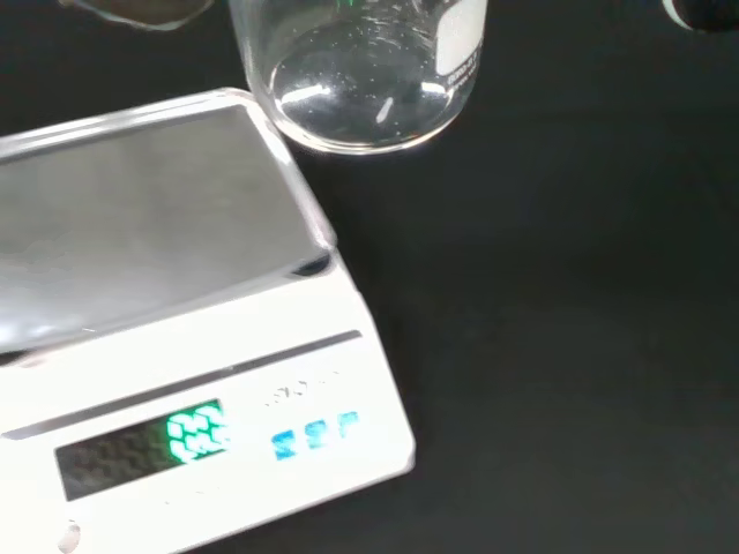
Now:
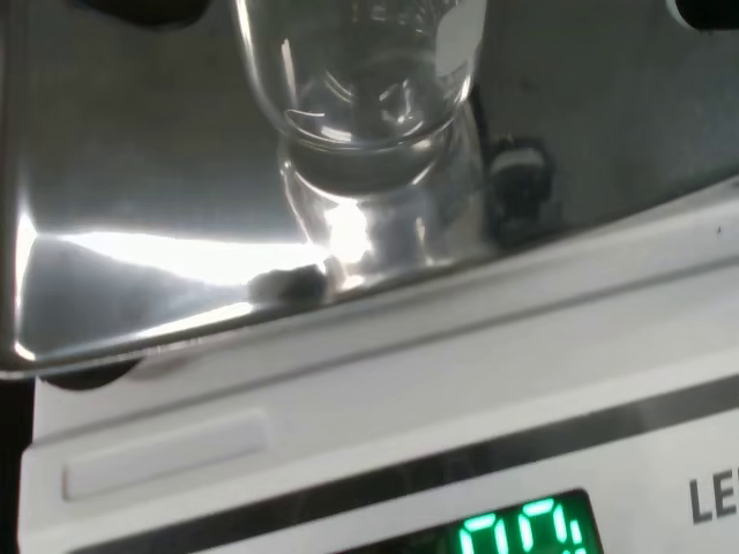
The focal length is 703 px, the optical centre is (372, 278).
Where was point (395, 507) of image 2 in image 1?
[137, 408]
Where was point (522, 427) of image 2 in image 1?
[194, 373]
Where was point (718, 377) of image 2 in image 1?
[275, 350]
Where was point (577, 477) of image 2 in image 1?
[216, 391]
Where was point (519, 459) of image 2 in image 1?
[191, 386]
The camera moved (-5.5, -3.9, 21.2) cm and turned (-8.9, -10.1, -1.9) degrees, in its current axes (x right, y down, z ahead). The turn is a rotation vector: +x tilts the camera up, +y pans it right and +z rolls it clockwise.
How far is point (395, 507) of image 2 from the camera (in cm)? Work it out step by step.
Same point in image 1: (137, 408)
Lens distortion: small
Corrected for the turn = (137, 408) rotated by (8.9, 10.1, 1.9) degrees = (269, 289)
Parallax in y = 289 - 507 = -218 px
Pixels from centre = 289 - 278 = 11 px
Depth = (focal length · move down - pixels from centre · move ahead) / parallax = (703 · (-3.9) - 11 · 21.2) / (-218) = (-2741.7 - 233.2) / (-218) = -2974.9 / (-218) = 13.6 cm
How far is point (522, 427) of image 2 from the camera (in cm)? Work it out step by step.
Same point in image 1: (194, 373)
Lens distortion: small
Corrected for the turn = (194, 373) rotated by (8.9, 10.1, 1.9) degrees = (321, 258)
Parallax in x = 321 - 522 = -201 px
Pixels from centre = 321 - 372 = -51 px
Depth = (focal length · move right - pixels from centre · move ahead) / parallax = (703 · (-5.5) - (-51) · 21.2) / (-201) = (-3866.5 - (-1081.2)) / (-201) = -2785.3 / (-201) = 13.9 cm
